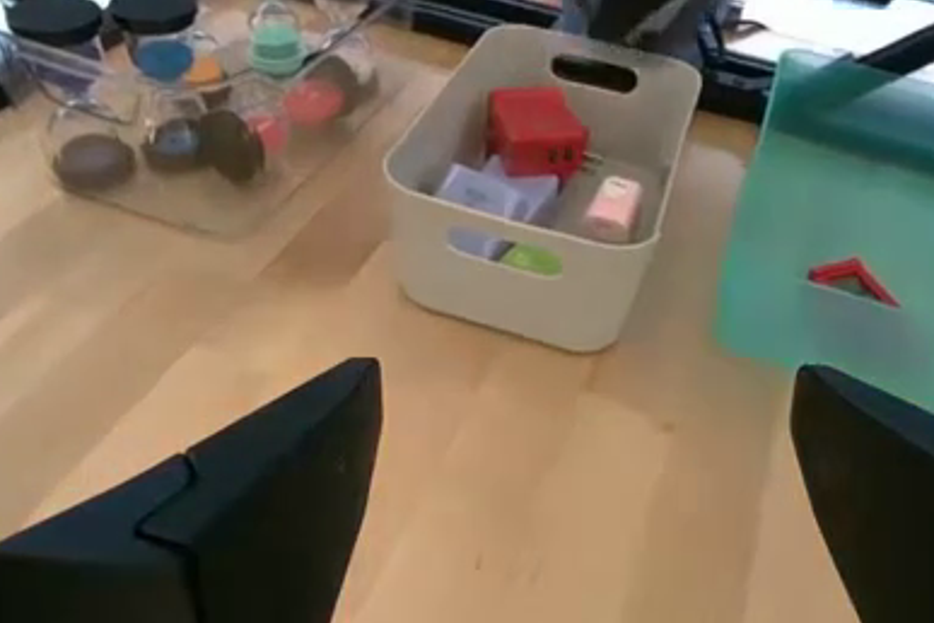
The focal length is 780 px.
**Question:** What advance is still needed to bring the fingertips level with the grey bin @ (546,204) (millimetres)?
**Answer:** 358

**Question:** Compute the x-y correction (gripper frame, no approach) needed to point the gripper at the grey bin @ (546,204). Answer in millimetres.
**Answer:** 9 right, 74 down

